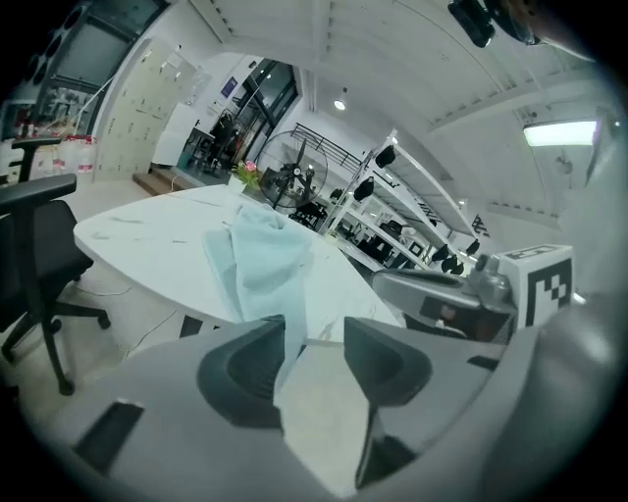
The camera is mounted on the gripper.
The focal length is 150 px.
Say the depth of the surface at 297,295. Answer in m. Number only.
=> 0.25
Distance of the surface at 206,141 from the lens? Answer in m. Number only.
=> 2.46
Is the surface at 340,128 less than 10 m from the camera? Write 1 for yes and 0 for no.
=> 1
Let me know whether the surface at 340,172 is farther from the camera than 10 m. Write 1 for yes and 0 for no.
=> 0
please estimate depth for the surface at 198,163
Answer in m. Number only.
=> 2.66
